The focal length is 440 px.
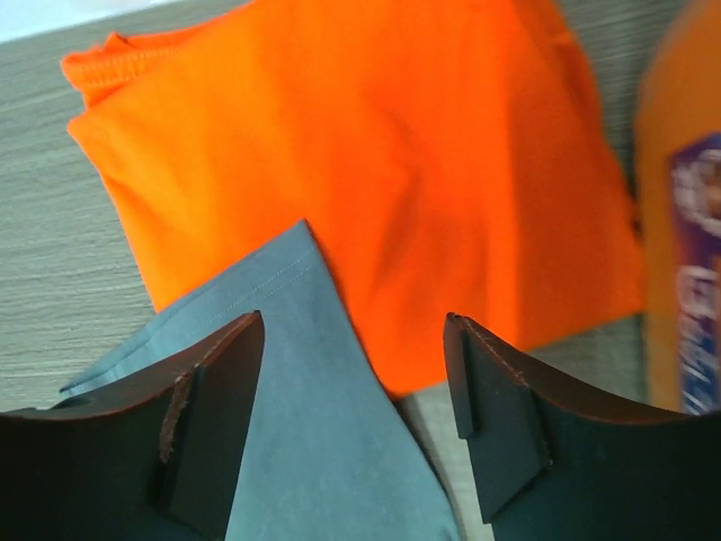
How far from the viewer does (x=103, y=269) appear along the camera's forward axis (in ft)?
0.85

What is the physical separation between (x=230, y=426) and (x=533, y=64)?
6.80 inches

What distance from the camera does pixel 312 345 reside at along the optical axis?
21.1cm

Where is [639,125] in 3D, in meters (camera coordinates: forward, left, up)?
(0.180, -0.114, 0.059)

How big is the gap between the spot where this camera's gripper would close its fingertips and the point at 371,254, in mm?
58

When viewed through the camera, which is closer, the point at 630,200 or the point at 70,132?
the point at 630,200

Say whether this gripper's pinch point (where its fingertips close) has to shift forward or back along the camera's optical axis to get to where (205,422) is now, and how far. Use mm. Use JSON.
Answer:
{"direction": "back", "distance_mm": 55}

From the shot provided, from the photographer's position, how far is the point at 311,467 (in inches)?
9.05

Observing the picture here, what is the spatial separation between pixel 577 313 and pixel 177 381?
15.8 cm

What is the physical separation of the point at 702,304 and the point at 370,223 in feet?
0.41

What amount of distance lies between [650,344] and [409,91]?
0.14 m

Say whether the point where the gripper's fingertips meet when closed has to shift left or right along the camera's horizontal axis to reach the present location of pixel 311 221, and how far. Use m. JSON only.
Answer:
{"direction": "left", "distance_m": 0.021}

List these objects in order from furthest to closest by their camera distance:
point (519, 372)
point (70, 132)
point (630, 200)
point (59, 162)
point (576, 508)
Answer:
point (59, 162)
point (70, 132)
point (630, 200)
point (519, 372)
point (576, 508)

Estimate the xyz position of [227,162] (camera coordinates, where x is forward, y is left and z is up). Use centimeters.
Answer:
(21.6, 6.7, 5.3)

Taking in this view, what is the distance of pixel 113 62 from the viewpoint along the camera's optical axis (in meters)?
0.22

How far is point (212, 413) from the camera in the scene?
0.322ft

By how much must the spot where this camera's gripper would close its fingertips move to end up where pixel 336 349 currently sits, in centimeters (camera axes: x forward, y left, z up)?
(5.8, 0.9, -2.0)

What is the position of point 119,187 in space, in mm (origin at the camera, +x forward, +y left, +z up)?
(232, 128, 44)

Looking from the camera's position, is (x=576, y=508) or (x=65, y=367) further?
(x=65, y=367)

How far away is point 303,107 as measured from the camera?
204 millimetres

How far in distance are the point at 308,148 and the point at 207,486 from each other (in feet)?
0.50

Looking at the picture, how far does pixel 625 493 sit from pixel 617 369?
16.6 cm

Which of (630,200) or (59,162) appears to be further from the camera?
(59,162)

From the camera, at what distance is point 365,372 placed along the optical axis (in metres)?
0.21

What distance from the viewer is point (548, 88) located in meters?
0.18

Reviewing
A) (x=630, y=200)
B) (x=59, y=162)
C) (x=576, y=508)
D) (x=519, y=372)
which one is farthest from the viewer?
(x=59, y=162)

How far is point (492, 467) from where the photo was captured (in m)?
0.10
